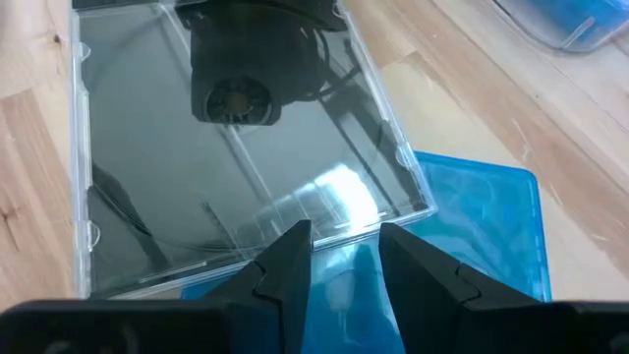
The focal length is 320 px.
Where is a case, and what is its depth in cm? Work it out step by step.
Position in the image: (239, 138)
Opposite edges: (73, 148), (410, 148)
Apparent span = 410 - 73 = 337 px
True span ≈ 14.9 cm
Depth = focal length × true span / apparent span = 320 × 14.9 / 337 = 14.1 cm
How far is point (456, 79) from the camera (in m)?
0.170
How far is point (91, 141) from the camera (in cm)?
13.9
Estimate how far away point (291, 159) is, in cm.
13.7
